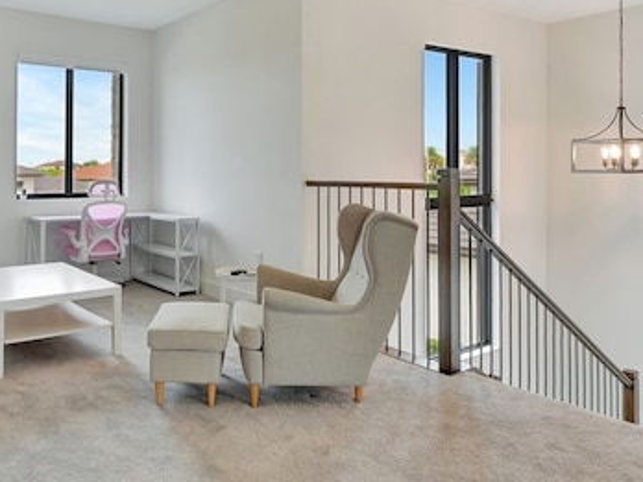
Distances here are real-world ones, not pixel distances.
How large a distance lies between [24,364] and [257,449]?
1.70m

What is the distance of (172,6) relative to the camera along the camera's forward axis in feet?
16.7

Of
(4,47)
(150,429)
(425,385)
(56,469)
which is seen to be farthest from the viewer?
(4,47)

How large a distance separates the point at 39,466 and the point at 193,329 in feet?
2.87

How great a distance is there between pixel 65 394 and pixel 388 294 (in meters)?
1.72

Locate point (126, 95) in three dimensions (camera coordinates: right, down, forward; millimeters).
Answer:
(-2085, -1557, 5878)

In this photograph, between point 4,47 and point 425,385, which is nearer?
point 425,385

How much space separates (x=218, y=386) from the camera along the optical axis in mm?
3149

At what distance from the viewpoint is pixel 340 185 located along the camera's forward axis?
163 inches

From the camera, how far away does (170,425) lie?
266 centimetres

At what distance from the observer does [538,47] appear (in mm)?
6374

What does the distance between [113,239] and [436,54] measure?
3439 millimetres

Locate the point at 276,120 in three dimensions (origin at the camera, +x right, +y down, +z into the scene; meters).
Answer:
(-0.37, -0.96, 4.56)

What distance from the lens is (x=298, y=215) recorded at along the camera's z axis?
14.6ft

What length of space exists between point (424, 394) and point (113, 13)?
4.39m

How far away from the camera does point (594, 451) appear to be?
2.66 meters

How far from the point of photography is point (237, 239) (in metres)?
5.06

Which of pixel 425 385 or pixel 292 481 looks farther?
pixel 425 385

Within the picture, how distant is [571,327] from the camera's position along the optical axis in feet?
13.9

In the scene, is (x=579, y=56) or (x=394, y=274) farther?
(x=579, y=56)

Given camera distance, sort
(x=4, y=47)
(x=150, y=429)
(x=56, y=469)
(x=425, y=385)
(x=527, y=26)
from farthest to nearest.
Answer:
(x=527, y=26) > (x=4, y=47) > (x=425, y=385) > (x=150, y=429) > (x=56, y=469)

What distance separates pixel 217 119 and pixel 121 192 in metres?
1.56

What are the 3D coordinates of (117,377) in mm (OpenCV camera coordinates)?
(-1146, 760, 3208)
